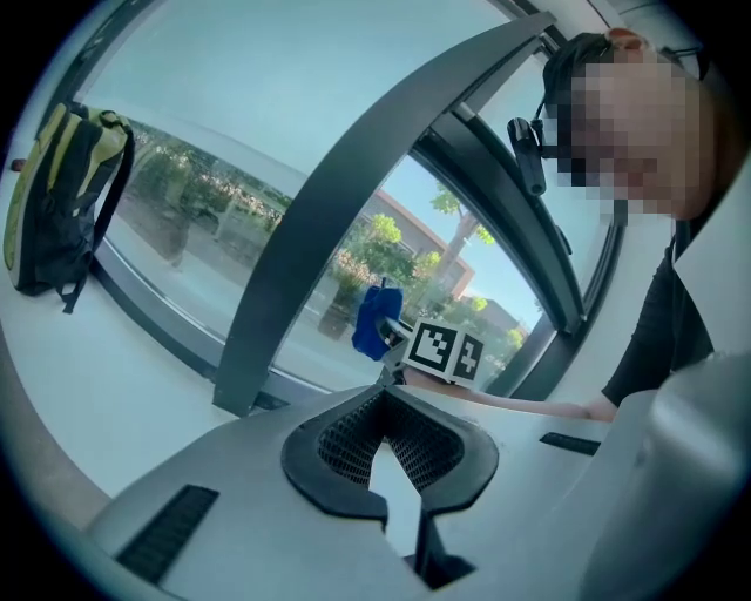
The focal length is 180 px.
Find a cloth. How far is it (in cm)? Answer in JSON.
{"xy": [381, 301], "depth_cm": 32.5}
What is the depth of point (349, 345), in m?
0.42
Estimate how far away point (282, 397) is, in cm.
32.9
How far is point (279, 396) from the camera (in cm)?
32.8
